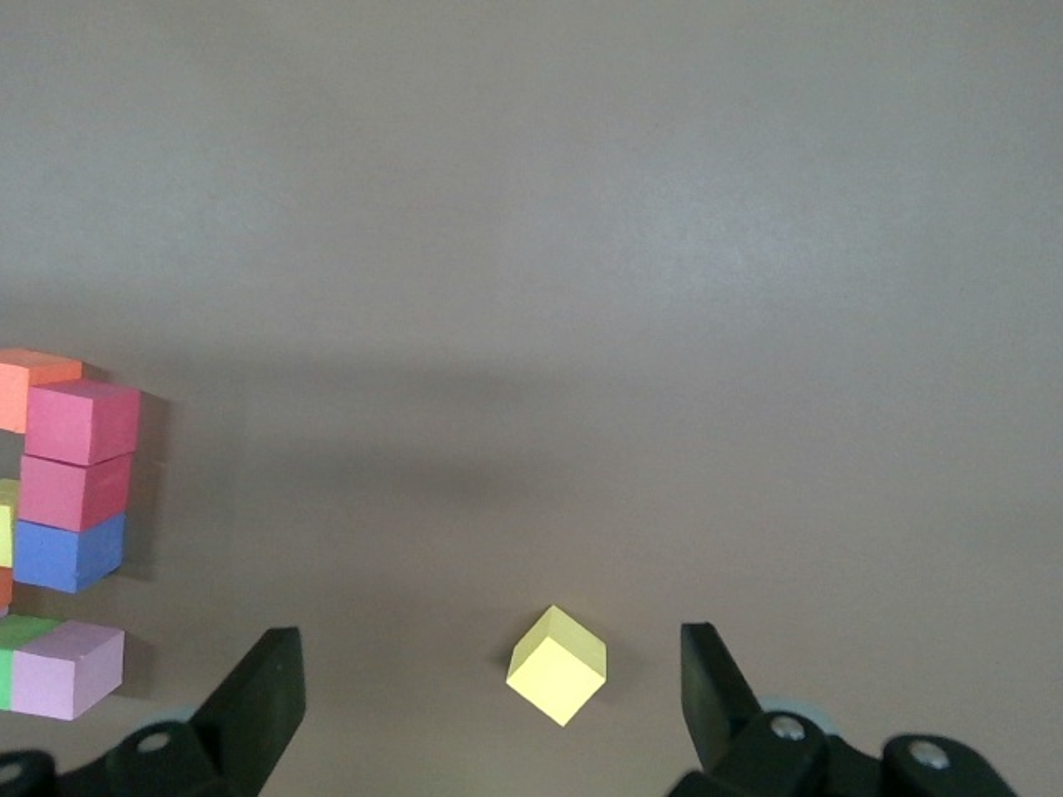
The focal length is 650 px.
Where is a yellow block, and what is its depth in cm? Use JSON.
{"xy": [558, 660], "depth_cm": 54.4}
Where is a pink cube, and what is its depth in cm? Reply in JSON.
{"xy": [68, 668], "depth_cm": 58.2}
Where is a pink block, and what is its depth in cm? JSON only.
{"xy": [63, 497], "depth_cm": 55.4}
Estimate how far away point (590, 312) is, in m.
0.55
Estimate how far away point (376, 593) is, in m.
0.61
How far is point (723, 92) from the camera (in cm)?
51.1
